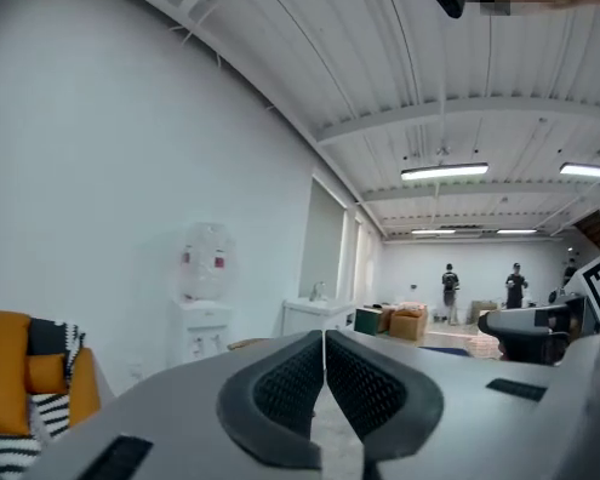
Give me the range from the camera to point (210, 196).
1.2 metres or so.

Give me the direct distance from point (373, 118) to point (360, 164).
The distance is about 1.0 metres.

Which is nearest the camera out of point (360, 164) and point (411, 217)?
Point (360, 164) is closer to the camera.

